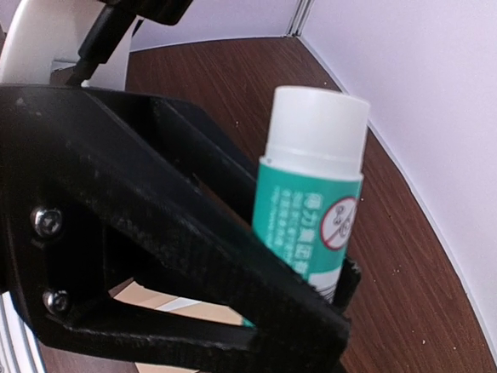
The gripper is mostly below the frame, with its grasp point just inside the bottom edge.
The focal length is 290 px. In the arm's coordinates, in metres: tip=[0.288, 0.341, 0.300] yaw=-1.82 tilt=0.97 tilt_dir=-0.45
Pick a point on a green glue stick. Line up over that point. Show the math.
Green glue stick: at (310, 176)
Where the gripper would land: (216, 353)
Gap right in the image ≈ -0.013 m (measured parallel to the ground, though from here the point appears right of the landing spot)
Gap up in the image ≈ 0.029 m
Image right, in the arm's axes = (cos(yaw), sin(yaw)) = (cos(-1.82), sin(-1.82)) = (-0.247, -0.969)
Image up, in the arm's axes = (-sin(yaw), cos(yaw)) = (0.969, -0.247)
Move = gap right × image right + gap up × image up = -0.013 × (-0.247, -0.969) + 0.029 × (0.969, -0.247) = (0.031, 0.005) m
Target = tip + move = (0.288, 0.341) + (0.031, 0.005) = (0.319, 0.346) m
Distance to move = √(0.031² + 0.005²) = 0.031 m
Lined up to begin with (within 0.02 m)? 0.031 ≥ 0.02, so no
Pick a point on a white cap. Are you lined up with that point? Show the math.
White cap: at (317, 125)
Where the gripper would land: (216, 353)
Gap right in the image ≈ -0.013 m (measured parallel to the ground, though from here the point appears right of the landing spot)
Gap up in the image ≈ 0.035 m
Image right, in the arm's axes = (cos(yaw), sin(yaw)) = (cos(-1.82), sin(-1.82)) = (-0.247, -0.969)
Image up, in the arm's axes = (-sin(yaw), cos(yaw)) = (0.969, -0.247)
Move = gap right × image right + gap up × image up = -0.013 × (-0.247, -0.969) + 0.035 × (0.969, -0.247) = (0.037, 0.004) m
Target = tip + move = (0.288, 0.341) + (0.037, 0.004) = (0.325, 0.345) m
Distance to move = √(0.037² + 0.004²) = 0.037 m
Lined up (within 0.02 m)? 0.037 ≥ 0.02, so no
